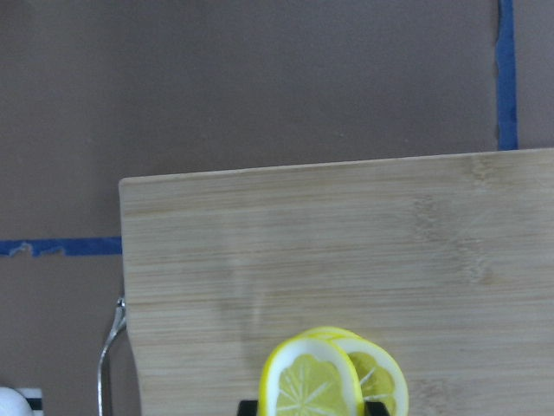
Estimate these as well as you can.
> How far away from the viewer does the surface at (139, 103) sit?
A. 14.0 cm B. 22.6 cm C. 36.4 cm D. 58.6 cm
B. 22.6 cm
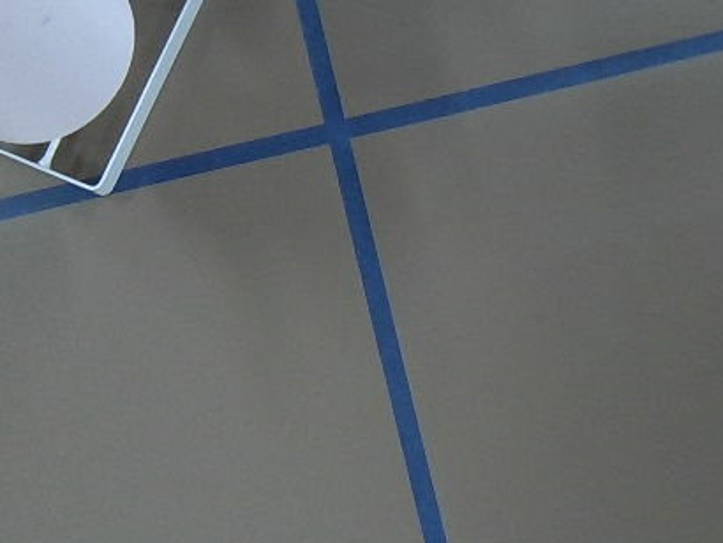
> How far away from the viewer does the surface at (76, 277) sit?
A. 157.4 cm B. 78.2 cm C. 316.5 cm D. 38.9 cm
D. 38.9 cm
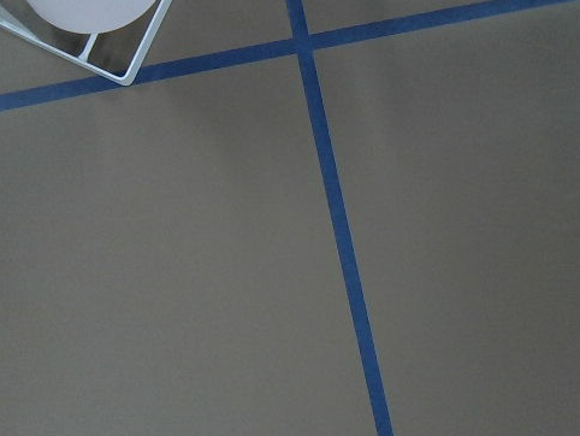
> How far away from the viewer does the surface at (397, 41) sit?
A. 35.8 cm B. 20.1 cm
A. 35.8 cm
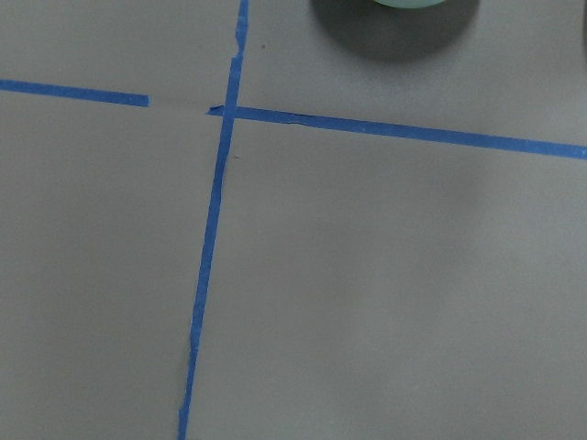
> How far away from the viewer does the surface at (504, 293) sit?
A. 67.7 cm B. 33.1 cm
B. 33.1 cm
